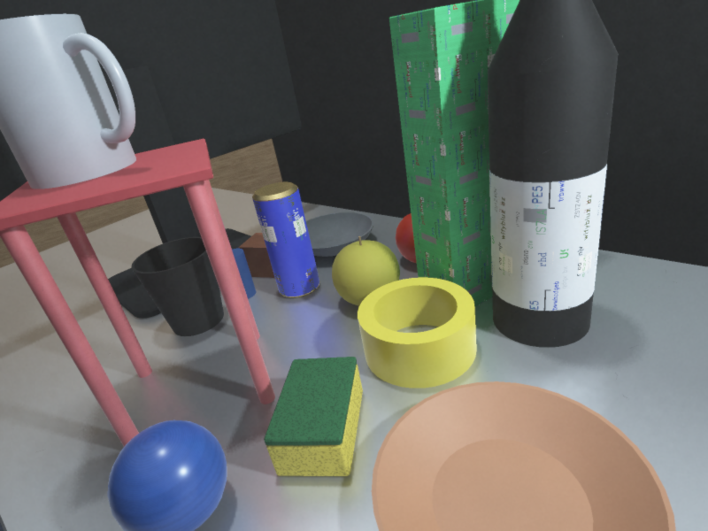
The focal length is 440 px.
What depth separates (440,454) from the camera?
312 mm

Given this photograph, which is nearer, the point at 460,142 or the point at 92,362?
the point at 92,362

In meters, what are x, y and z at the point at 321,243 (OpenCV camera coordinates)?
(-0.049, -0.033, 0.668)

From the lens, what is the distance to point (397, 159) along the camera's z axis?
3.194 ft

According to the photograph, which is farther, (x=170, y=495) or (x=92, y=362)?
(x=92, y=362)

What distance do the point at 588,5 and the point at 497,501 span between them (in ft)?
1.071

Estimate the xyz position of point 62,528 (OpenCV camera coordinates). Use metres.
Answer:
(-0.208, 0.188, 0.317)

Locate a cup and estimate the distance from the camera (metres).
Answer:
(181, 285), 0.472 metres

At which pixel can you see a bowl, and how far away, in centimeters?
(337, 231), 69.2 centimeters

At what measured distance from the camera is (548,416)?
12.38 inches

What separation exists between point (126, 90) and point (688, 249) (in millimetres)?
778

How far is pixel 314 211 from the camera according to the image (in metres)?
0.807

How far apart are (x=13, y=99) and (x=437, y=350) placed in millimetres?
348

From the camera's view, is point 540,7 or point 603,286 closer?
point 540,7

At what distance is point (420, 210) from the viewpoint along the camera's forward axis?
43.9 cm

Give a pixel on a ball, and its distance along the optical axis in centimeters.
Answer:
[167,478], 26.4 centimeters

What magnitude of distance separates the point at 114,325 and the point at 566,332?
1.373ft

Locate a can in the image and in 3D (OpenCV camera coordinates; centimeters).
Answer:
[287,238], at (-7.6, -3.1, 50.6)

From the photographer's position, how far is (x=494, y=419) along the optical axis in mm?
326

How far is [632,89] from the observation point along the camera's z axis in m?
0.639

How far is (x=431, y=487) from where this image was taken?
29.4 cm
